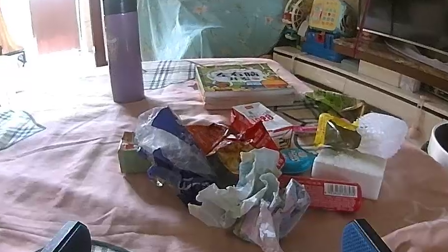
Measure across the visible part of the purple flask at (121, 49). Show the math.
True size ≈ 6.1 cm
Edges: (106, 51), (140, 47)
Size in pixels = √((140 - 106)² + (51 - 47)²) = 34 px
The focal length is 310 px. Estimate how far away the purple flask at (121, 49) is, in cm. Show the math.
Distance = focal length · true size / size in pixels = 310 · 6.1 / 34 = 55.6 cm
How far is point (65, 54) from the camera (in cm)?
318.8
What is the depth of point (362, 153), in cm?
32.3
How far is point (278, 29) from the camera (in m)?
1.804
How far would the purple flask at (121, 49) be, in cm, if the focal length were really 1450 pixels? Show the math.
Distance = focal length · true size / size in pixels = 1450 · 6.1 / 34 = 260.1 cm
